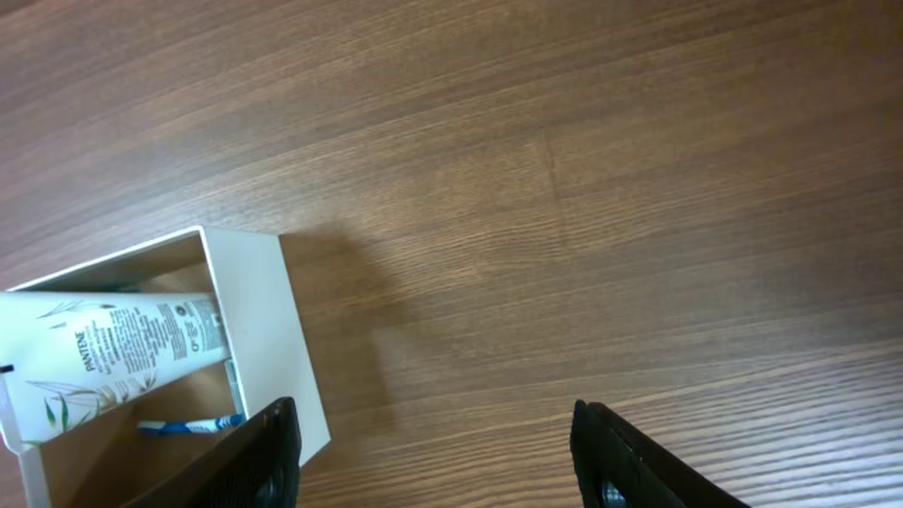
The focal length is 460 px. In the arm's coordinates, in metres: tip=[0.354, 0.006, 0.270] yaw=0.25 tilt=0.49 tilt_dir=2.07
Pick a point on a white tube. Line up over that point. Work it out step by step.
White tube: at (95, 347)
Where the gripper would land: (493, 311)
Offset right in the image ≈ -0.204 m
Offset up in the image ≈ -0.010 m
Image right, in the arm's axes = (cos(yaw), sin(yaw)) = (cos(0.25), sin(0.25)) = (0.969, 0.247)
Image up, in the arm's axes = (-sin(yaw), cos(yaw)) = (-0.247, 0.969)
Move = offset right · image right + offset up · image up = -0.204 · (0.969, 0.247) + (-0.010) · (-0.247, 0.969) = (-0.195, -0.060) m
Target = tip + move = (0.354, 0.006) + (-0.195, -0.060) = (0.159, -0.054) m
Distance to move = √((-0.195)² + (-0.060)²) = 0.204 m
Lined up before the move (within 0.02 m)? 0.204 ≥ 0.02, so no
